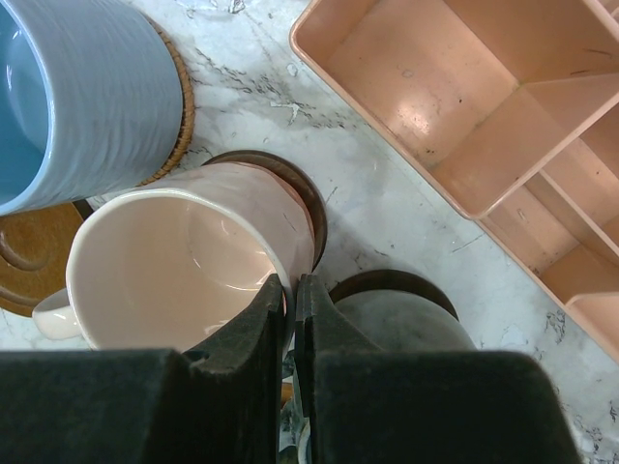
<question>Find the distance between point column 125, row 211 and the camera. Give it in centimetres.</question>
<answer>About 14.2 centimetres</answer>
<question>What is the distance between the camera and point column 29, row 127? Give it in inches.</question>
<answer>About 8.3 inches</answer>
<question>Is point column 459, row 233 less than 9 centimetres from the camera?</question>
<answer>No</answer>
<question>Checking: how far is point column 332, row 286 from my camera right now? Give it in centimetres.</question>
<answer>About 23.5 centimetres</answer>
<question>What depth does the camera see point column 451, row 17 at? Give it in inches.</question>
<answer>About 7.1 inches</answer>
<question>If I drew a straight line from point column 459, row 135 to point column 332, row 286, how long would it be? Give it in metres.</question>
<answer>About 0.112 metres</answer>
